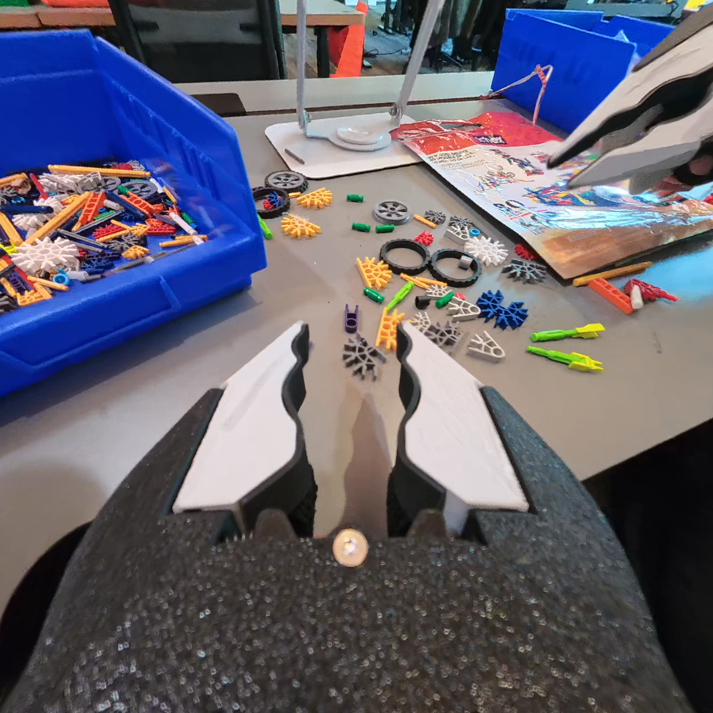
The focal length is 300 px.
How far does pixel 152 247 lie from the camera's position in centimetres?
25.3

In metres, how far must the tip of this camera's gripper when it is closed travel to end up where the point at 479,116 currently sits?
0.527

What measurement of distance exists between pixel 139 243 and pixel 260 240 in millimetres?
136

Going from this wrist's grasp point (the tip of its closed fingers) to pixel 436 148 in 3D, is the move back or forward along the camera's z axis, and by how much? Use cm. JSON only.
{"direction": "forward", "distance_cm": 23.3}

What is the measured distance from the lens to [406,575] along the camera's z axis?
0.157 feet

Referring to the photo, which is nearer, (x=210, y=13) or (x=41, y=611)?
(x=41, y=611)

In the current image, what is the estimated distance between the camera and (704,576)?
0.549 ft

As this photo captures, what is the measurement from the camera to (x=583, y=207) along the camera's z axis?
30.3 cm

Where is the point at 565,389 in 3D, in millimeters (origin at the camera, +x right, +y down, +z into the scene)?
(135, 22, 194)

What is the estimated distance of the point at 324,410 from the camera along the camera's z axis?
0.177 m

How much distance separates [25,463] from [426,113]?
2.067 feet

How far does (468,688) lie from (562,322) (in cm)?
24.9

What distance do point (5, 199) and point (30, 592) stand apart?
0.339m

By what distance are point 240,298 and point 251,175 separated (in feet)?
0.657

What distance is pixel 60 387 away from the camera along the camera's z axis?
0.177 metres

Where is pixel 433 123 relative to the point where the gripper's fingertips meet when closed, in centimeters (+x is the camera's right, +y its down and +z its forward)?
(11.5, -33.2, 29.5)

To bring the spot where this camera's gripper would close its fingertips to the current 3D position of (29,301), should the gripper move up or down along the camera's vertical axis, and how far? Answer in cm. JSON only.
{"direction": "up", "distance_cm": 2.3}

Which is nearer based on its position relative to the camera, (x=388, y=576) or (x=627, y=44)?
(x=388, y=576)

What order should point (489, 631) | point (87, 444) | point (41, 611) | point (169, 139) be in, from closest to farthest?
point (489, 631) → point (41, 611) → point (87, 444) → point (169, 139)

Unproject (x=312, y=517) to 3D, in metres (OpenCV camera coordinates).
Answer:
(-0.021, 0.077, 0.144)

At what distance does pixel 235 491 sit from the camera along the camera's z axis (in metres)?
0.064

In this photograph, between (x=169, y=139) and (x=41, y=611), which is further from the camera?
(x=169, y=139)

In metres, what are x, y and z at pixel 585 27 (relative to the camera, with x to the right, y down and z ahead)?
(0.428, -0.616, 0.559)

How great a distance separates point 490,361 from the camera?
8.04 inches

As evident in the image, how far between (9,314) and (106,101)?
11.51 inches

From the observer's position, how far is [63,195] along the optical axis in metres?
0.281

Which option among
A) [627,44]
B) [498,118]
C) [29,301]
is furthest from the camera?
[498,118]
